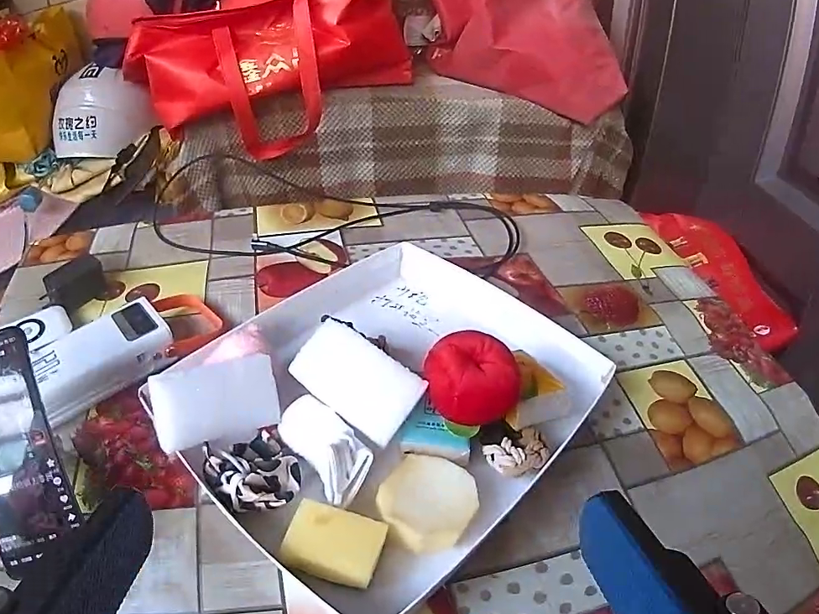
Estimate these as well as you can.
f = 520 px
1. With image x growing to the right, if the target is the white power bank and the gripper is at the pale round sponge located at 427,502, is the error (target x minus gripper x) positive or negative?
negative
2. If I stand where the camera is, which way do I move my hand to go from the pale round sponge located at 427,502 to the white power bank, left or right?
left
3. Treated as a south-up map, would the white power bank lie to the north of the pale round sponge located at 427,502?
no
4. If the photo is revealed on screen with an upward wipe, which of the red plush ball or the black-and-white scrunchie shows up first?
the black-and-white scrunchie
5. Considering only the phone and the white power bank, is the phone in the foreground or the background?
the foreground
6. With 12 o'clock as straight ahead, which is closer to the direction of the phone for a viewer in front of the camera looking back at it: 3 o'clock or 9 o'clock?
3 o'clock
